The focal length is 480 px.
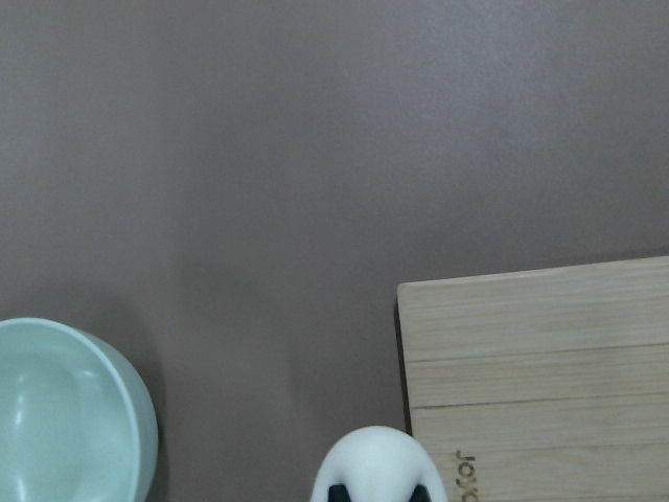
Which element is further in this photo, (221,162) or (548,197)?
(221,162)

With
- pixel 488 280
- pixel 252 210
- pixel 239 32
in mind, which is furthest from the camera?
pixel 239 32

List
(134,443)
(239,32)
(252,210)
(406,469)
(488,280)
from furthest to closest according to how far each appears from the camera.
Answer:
(239,32), (252,210), (488,280), (134,443), (406,469)

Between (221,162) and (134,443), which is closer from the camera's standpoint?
(134,443)

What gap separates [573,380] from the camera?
0.24 m

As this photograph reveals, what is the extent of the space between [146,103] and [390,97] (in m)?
0.17

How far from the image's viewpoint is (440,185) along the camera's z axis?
0.936 ft

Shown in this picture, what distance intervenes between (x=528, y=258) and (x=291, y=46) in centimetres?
20.1

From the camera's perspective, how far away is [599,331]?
0.24 metres

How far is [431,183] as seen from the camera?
0.29 m

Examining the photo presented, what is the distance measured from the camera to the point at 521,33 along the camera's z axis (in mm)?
291

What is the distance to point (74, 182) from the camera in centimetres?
33.2

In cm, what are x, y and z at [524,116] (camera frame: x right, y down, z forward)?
(11.0, -7.8, 28.3)

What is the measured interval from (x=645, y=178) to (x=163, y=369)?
30.1 centimetres

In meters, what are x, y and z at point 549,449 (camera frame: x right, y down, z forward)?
(0.106, 0.099, 0.240)

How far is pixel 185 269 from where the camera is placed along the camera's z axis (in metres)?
0.31

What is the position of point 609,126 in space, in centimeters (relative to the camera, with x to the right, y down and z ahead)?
(15.5, -7.0, 27.3)

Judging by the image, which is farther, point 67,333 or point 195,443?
point 195,443

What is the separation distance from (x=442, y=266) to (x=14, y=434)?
0.28m

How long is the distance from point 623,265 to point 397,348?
126mm

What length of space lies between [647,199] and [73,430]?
360 millimetres

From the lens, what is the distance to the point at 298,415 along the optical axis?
0.28 metres

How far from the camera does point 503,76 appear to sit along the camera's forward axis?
289mm
